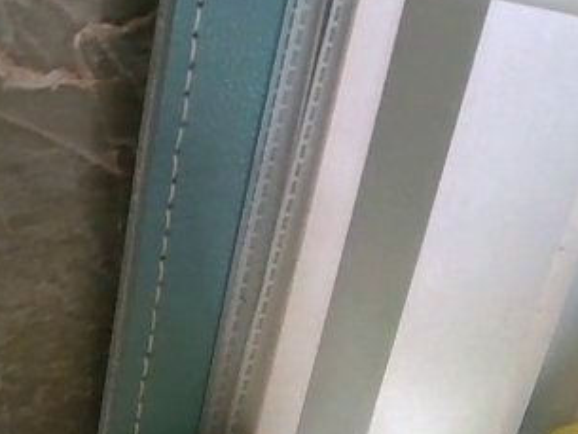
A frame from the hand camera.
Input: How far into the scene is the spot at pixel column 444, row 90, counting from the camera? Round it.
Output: about 4 inches
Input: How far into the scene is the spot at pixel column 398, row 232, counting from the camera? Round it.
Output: about 4 inches
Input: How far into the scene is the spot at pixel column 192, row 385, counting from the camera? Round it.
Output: about 3 inches
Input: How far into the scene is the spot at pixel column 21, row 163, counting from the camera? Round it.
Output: about 3 inches
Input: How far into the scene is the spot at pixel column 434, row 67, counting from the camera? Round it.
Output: about 3 inches
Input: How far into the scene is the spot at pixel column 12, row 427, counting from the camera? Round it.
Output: about 3 inches
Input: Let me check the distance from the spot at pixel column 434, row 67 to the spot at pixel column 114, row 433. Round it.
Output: about 2 inches
